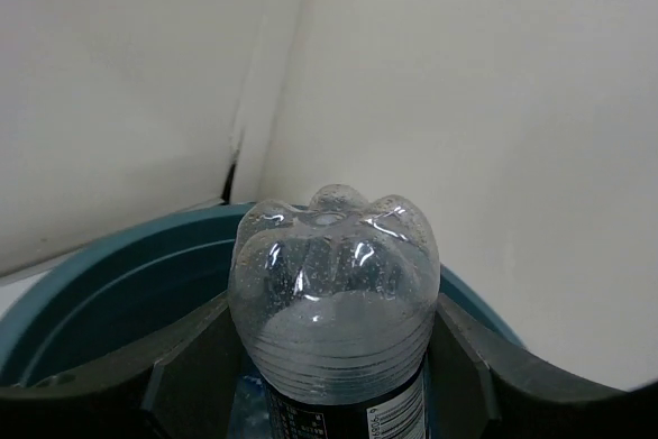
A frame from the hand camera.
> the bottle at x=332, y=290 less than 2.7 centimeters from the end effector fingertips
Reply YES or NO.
NO
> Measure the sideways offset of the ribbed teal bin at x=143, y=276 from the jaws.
For the fingers to line up with the ribbed teal bin at x=143, y=276, the hand should shift 9 centimeters to the left.
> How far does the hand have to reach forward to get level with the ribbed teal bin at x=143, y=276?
The gripper's remaining advance to be level with the ribbed teal bin at x=143, y=276 is 3 centimeters.
